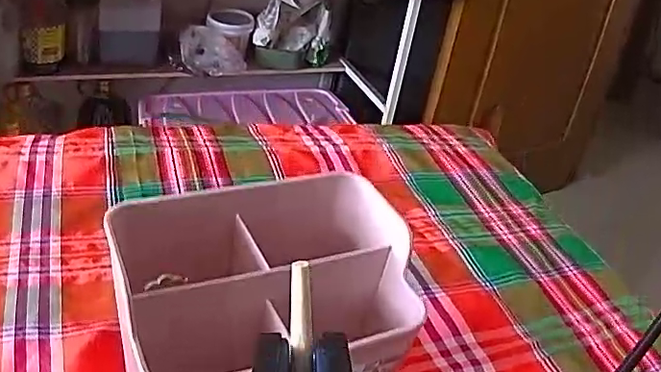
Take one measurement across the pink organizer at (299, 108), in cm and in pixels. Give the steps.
Actual size ≈ 54.3 cm
Edges: (138, 108), (345, 106)
Size in the image = √((345 − 138)² + (108 − 106)²) = 207 px
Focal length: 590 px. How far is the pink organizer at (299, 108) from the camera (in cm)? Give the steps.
Distance from the camera = focal length × actual size ÷ size in the image = 590 × 54.3 ÷ 207 = 154.8 cm
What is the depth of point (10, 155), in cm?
52.9
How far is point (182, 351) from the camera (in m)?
0.282
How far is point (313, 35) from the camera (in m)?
1.581
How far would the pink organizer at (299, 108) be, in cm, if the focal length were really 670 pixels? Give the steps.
Distance from the camera = focal length × actual size ÷ size in the image = 670 × 54.3 ÷ 207 = 175.8 cm
